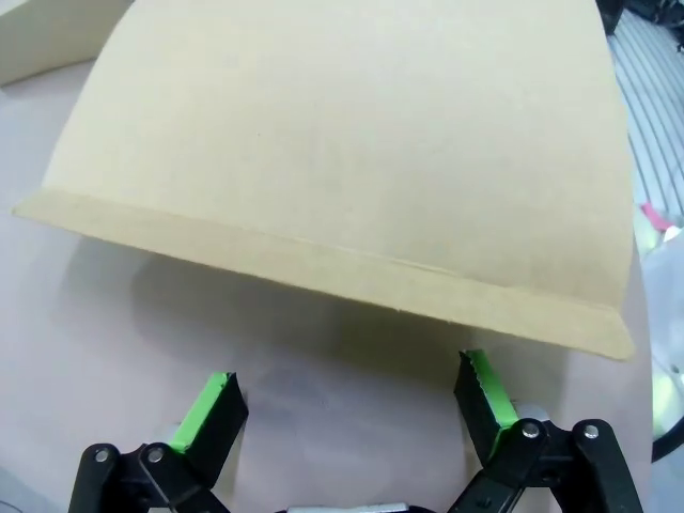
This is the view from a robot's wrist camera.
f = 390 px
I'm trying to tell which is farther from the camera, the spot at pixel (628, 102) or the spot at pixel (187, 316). the spot at pixel (628, 102)
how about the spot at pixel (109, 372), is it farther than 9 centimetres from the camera yes
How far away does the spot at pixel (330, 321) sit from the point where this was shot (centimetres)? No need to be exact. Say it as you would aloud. fifteen centimetres
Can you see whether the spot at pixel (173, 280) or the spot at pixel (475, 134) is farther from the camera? the spot at pixel (173, 280)
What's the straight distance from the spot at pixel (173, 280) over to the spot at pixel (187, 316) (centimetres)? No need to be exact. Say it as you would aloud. two centimetres
